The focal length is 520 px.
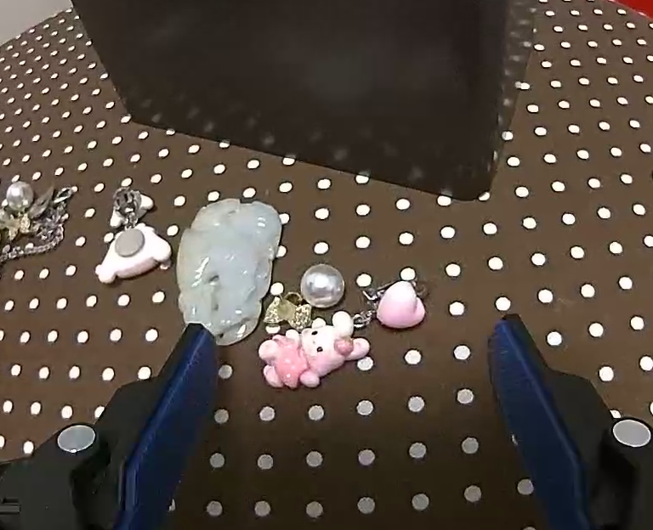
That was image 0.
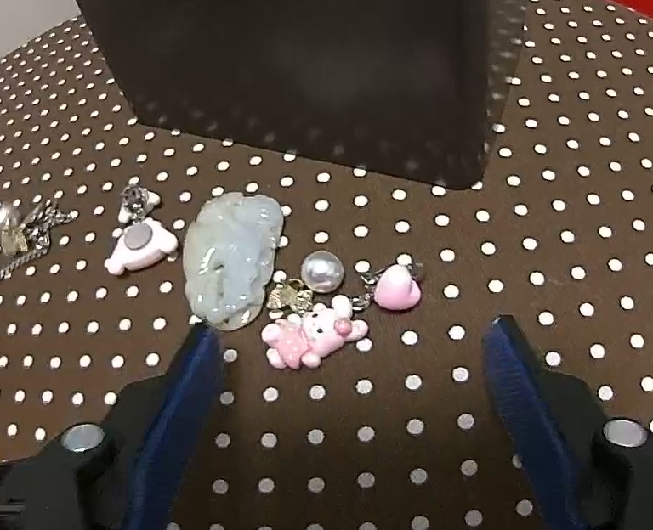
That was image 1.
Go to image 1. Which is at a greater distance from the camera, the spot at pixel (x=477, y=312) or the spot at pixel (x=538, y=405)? The more distant is the spot at pixel (x=477, y=312).
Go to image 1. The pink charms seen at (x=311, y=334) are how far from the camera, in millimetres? Estimated at 132 millimetres.
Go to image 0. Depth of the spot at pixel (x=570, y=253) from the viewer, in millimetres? I'd say 135 millimetres.
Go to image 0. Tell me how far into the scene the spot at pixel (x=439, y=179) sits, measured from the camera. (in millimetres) Maybe 147 millimetres.
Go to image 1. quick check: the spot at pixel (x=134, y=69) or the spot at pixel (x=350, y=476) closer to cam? The spot at pixel (x=350, y=476) is closer to the camera.
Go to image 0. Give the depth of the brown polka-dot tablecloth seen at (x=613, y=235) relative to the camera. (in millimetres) I'd estimate 135 millimetres.
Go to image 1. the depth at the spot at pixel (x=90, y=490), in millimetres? Looks like 70 millimetres.
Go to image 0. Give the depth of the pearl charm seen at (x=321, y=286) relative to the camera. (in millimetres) 134 millimetres.
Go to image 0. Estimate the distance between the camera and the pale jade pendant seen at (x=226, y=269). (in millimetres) Its depth is about 141 millimetres.
